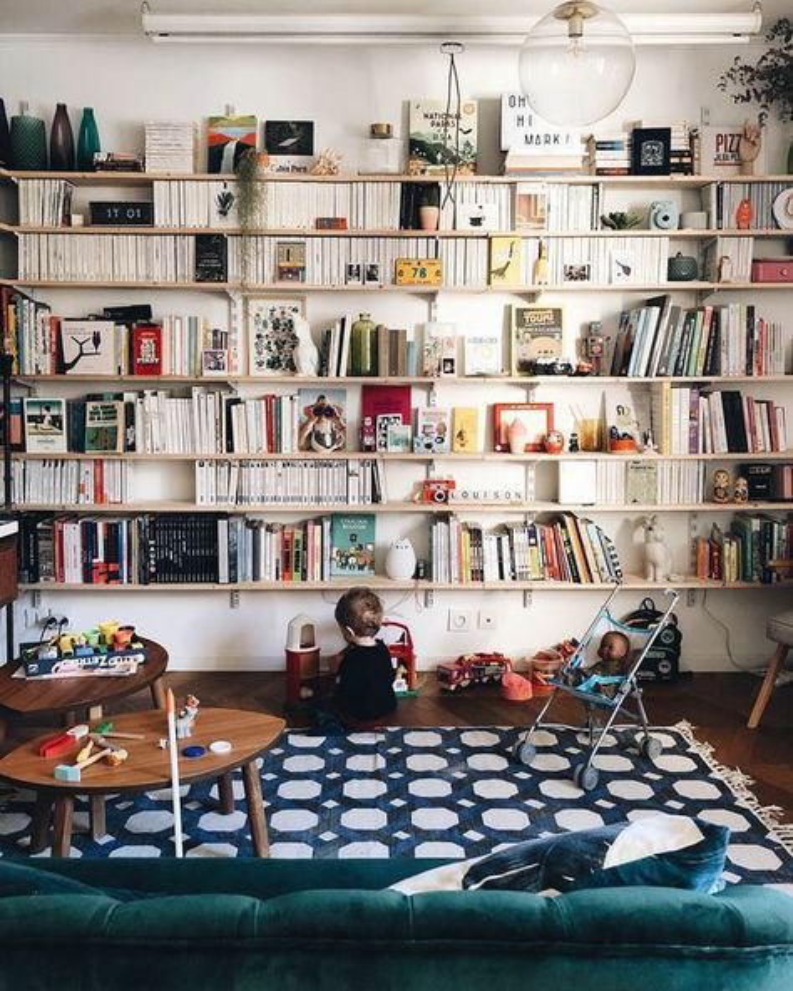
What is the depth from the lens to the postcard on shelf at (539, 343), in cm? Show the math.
Edges: (519, 306), (519, 373)
Real span across the view ~ 34.1 cm
Apparent span = 373 - 306 = 67 px
Focal length ~ 890 px
Distance from the camera = focal length * real span / apparent span = 890 * 34.1 / 67 = 453.0 cm
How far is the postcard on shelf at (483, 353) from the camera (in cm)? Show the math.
Edges: (482, 334), (482, 376)
Real span across the view ~ 21.6 cm
Apparent span = 376 - 334 = 42 px
Distance from the camera = focal length * real span / apparent span = 890 * 21.6 / 42 = 457.7 cm
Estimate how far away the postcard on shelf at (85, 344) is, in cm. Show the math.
Edges: (60, 347), (118, 347)
Real span across the view ~ 28.5 cm
Apparent span = 118 - 60 = 58 px
Distance from the camera = focal length * real span / apparent span = 890 * 28.5 / 58 = 437.3 cm
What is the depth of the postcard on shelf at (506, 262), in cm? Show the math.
Edges: (504, 236), (504, 288)
Real span across the view ~ 25.9 cm
Apparent span = 288 - 236 = 52 px
Distance from the camera = focal length * real span / apparent span = 890 * 25.9 / 52 = 443.3 cm
